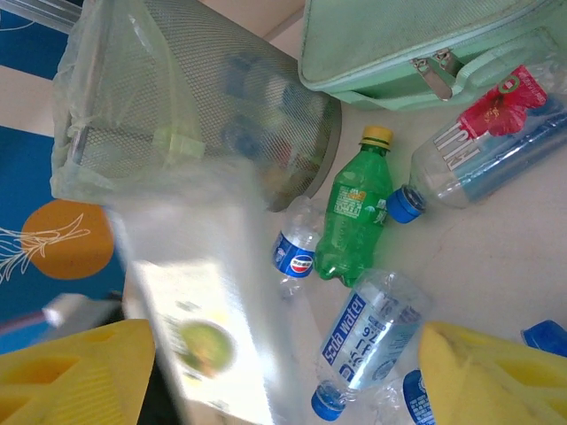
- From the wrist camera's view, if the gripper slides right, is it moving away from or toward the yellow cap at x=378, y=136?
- toward
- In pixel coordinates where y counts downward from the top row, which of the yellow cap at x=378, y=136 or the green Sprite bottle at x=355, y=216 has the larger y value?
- the green Sprite bottle
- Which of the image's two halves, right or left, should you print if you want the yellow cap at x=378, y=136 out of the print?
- left
